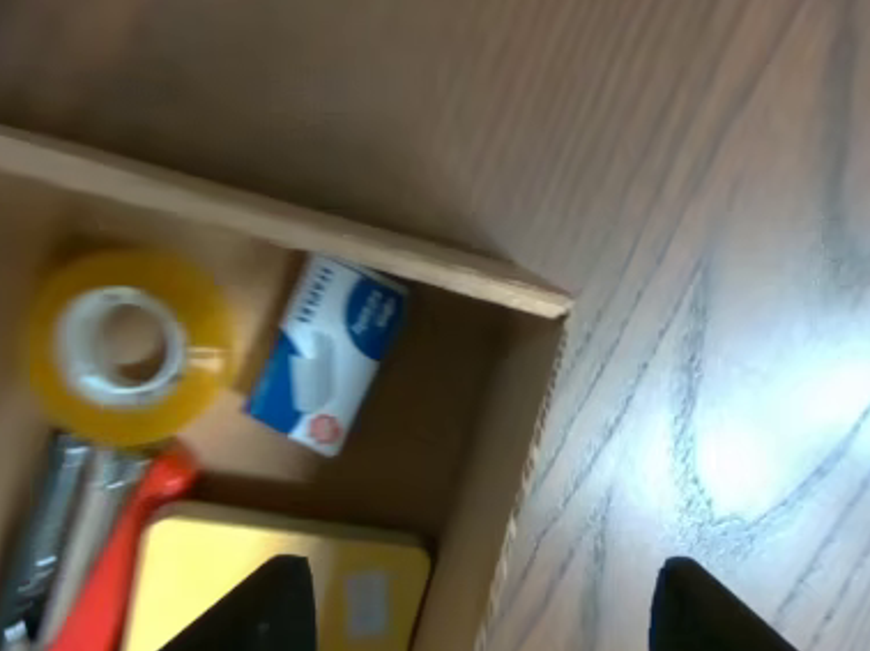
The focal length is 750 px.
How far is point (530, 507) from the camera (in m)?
0.241
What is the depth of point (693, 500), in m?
0.244
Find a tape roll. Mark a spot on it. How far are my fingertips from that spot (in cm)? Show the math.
Where the fingertips would meet: pixel (469, 596), depth ~ 9.5 cm
Tape roll: pixel (127, 320), depth ~ 21.3 cm
Ahead = object depth - fingertip depth = 21.3 - 9.5 = 11.8 cm
Right of the fingertips ~ -9.9 cm
Down from the fingertips ~ -3.7 cm
Total distance = sqrt(ahead**2 + right**2 + down**2) = sqrt(11.8**2 + (-9.9)**2 + (-3.7)**2) = 15.8 cm
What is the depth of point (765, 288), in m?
0.235
